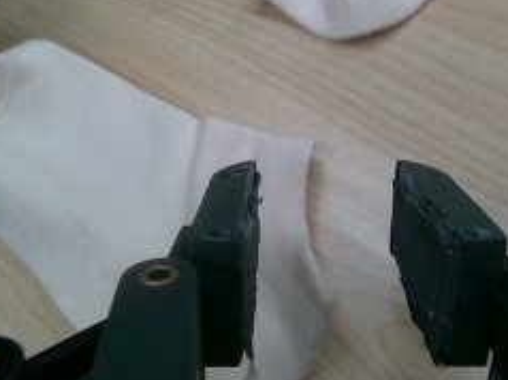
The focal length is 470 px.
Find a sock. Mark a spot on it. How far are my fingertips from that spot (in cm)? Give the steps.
Where the fingertips would meet: at (326, 201), depth ≈ 11.2 cm
Sock: at (84, 163), depth ≈ 17.2 cm
Forward = object depth - fingertip depth = 17.2 - 11.2 = 6.0 cm
Right of the fingertips ≈ -8.5 cm
Down from the fingertips ≈ -1.1 cm
Distance = √(forward² + right² + down²) = √(6.0² + (-8.5)² + (-1.1)²) = 10.5 cm
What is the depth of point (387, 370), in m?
0.12
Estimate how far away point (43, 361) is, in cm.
6.2
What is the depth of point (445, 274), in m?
0.07
